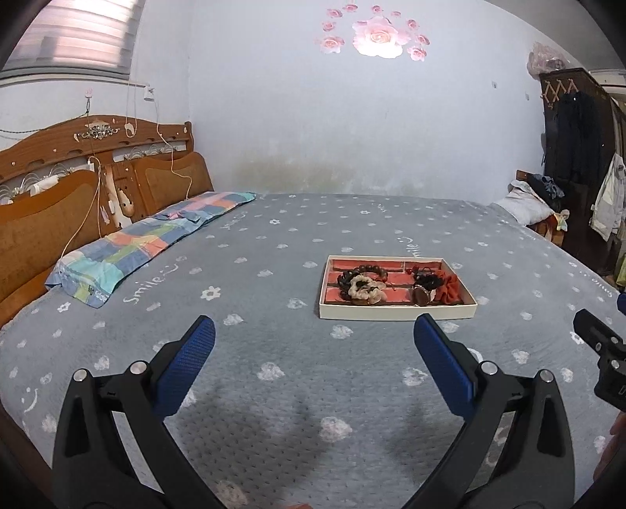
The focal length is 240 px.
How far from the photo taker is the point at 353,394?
0.940 feet

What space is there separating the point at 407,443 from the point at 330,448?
92 mm

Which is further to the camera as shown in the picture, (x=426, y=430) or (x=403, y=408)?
(x=403, y=408)

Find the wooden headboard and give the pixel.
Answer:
(51,196)

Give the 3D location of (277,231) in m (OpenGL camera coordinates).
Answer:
(-0.141, 0.073, -0.964)

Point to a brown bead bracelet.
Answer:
(370,270)

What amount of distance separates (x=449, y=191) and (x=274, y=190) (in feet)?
4.426

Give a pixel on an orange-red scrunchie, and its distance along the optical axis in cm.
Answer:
[450,289], 46.9 cm

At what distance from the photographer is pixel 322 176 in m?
1.687

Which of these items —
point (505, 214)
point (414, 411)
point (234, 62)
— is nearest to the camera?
point (414, 411)

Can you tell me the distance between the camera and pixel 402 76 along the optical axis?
133.5 cm

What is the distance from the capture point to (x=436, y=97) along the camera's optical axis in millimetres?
1356

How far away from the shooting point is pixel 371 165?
1619mm

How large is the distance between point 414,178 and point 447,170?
28.2 centimetres

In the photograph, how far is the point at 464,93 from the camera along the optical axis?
129.6 cm

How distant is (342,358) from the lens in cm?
35.7

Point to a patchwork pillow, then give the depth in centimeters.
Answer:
(145,245), 70.1 centimeters

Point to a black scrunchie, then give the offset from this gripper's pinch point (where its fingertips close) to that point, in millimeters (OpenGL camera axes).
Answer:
[427, 280], offset (257, -33, -369)

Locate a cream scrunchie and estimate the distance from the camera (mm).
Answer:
[364,289], 517 mm

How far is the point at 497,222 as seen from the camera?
3.563ft

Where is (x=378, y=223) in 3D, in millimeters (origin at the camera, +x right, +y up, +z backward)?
(294, 120, -1055)

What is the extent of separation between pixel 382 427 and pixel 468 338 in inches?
9.82

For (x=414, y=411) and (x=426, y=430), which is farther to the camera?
(x=414, y=411)
